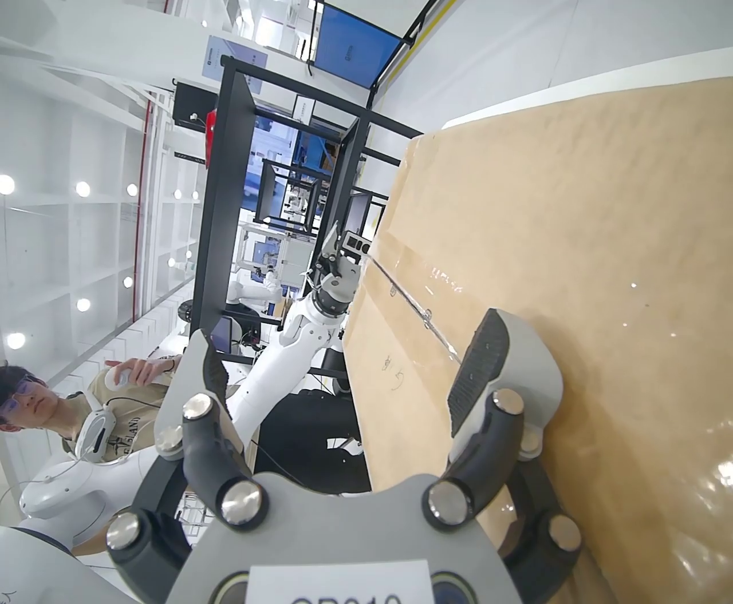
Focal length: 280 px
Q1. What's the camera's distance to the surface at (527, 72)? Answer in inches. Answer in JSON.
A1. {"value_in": 45.6}

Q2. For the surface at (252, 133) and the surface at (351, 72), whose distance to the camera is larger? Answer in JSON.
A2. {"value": "surface at (351, 72)"}

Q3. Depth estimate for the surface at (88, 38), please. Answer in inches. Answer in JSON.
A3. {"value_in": 105.1}

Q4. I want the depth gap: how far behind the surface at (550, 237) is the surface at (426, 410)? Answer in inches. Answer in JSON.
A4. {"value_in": 2.0}

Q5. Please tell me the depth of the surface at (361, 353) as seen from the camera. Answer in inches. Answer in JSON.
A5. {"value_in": 11.1}

